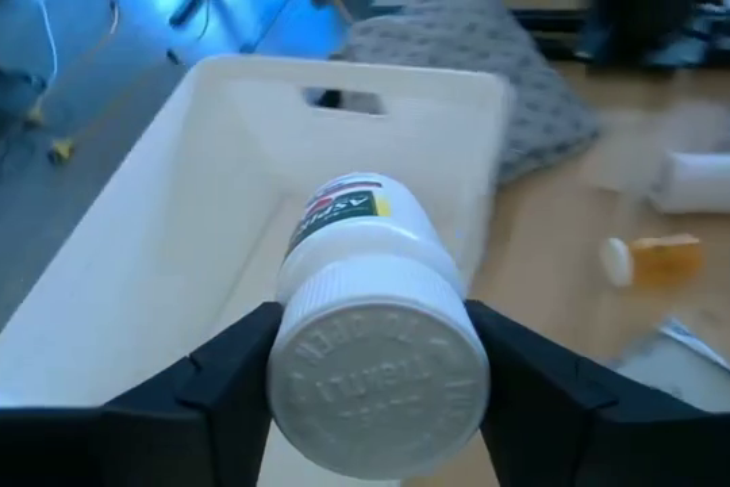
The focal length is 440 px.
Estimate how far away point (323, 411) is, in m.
0.081
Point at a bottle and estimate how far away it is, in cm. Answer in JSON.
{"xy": [369, 318], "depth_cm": 7.5}
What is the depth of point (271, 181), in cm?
53.4
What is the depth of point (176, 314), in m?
0.459
